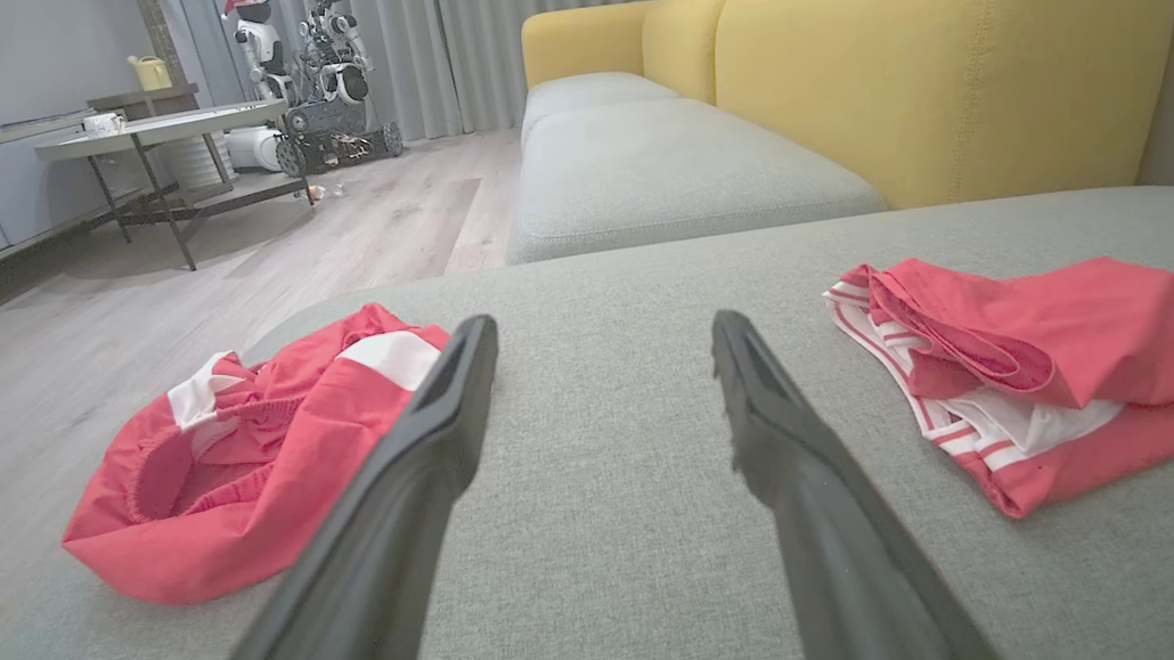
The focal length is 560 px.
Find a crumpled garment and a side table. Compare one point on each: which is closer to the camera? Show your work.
Crumpled garment: at (247, 453), depth ≈ 33.8 cm
Side table: at (157, 127), depth ≈ 171.0 cm
Compare the depths: 33.8 < 171.0
Closer to the camera: crumpled garment
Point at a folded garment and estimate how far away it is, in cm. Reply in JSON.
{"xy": [1068, 373], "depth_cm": 26.4}
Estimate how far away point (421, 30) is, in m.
3.50
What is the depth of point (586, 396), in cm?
35.7
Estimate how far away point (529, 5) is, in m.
3.52
